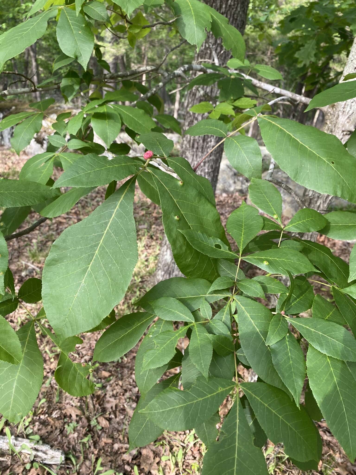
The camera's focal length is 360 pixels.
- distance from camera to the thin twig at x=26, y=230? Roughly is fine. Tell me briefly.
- Depth: 47 cm.
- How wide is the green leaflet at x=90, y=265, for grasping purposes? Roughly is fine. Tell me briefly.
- Somewhere near 7 cm.
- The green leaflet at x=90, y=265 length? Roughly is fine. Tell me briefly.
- Best guess, 13 cm.
